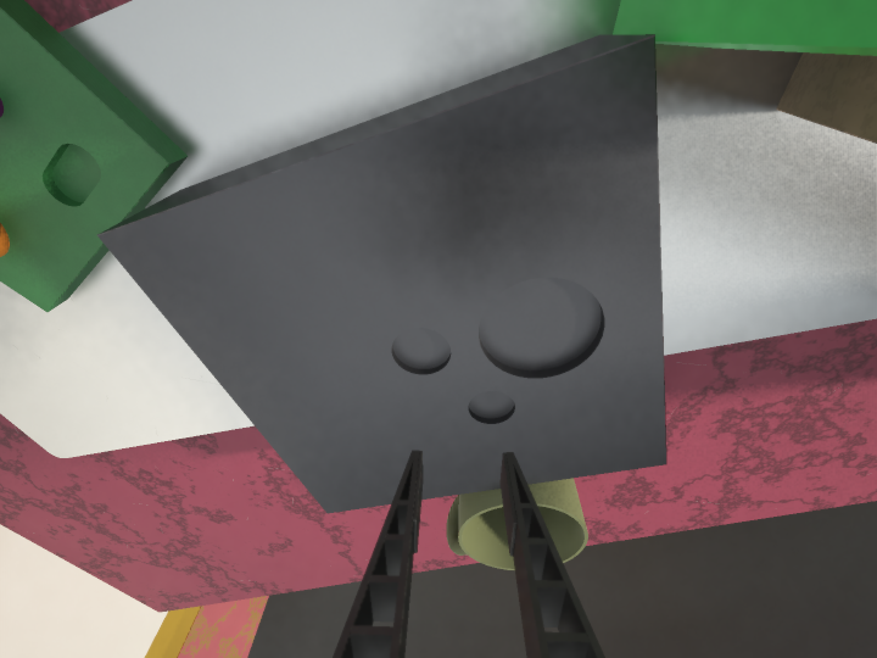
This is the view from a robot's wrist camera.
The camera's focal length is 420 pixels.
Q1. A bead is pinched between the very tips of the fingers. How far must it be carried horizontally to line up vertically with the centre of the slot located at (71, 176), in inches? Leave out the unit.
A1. 7.9

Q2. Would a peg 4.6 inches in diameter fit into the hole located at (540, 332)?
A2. no

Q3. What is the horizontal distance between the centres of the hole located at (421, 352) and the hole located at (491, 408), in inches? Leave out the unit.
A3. 2.0

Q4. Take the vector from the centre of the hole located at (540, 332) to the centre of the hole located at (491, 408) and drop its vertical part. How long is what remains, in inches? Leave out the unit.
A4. 2.0

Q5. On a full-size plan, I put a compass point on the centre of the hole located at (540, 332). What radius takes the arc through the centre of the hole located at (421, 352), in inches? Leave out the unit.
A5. 2.2

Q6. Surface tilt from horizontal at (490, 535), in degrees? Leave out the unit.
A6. 89

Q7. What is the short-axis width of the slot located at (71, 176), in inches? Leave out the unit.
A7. 0.8

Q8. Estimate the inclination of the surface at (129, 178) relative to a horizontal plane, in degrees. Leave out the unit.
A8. 0

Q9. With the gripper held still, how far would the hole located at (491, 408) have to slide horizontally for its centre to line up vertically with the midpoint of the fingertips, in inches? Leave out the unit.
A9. 1.6

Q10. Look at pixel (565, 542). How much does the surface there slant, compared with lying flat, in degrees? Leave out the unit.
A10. 90

